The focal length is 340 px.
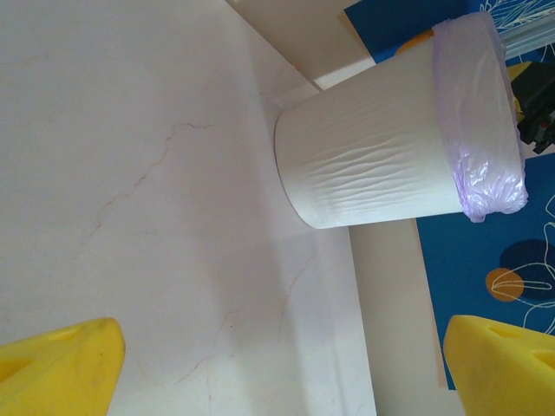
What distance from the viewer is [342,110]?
1.511ft

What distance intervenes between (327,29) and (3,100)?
52.3 centimetres

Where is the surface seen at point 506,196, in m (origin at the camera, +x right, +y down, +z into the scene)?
(0.271, -0.013, 0.400)

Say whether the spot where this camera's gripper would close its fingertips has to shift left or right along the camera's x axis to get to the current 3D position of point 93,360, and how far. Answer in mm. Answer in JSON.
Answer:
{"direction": "left", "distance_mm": 46}

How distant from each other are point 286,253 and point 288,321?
0.303ft

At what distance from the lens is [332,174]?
1.553 feet

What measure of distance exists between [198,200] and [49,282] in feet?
0.531

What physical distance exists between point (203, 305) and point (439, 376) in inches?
22.45

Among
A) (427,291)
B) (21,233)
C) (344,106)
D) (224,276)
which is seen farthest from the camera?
(427,291)

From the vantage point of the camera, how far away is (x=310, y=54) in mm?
653

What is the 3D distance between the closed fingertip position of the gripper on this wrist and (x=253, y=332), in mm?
317

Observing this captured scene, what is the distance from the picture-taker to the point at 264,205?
0.465 metres

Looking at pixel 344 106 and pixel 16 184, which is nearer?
pixel 16 184

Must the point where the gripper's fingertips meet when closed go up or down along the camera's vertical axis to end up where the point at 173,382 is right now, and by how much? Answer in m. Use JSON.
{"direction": "down", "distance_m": 0.114}

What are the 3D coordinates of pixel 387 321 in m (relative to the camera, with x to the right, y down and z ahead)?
(0.236, 0.247, 0.733)

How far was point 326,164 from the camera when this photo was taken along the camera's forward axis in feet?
1.551

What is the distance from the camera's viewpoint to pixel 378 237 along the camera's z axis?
2.522 feet

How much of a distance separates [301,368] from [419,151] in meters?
0.320

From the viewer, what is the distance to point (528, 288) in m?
0.618

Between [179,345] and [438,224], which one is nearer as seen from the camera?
[179,345]

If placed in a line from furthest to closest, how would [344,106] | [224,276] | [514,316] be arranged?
[514,316], [344,106], [224,276]

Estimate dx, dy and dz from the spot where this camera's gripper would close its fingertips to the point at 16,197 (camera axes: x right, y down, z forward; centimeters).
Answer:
(-17.0, -4.2, 12.4)

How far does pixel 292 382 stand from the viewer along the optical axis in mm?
434

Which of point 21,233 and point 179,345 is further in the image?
point 179,345

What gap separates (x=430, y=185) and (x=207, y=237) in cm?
27.7

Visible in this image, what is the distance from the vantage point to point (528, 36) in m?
0.649

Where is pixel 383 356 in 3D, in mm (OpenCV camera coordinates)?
(226, 320, 726)
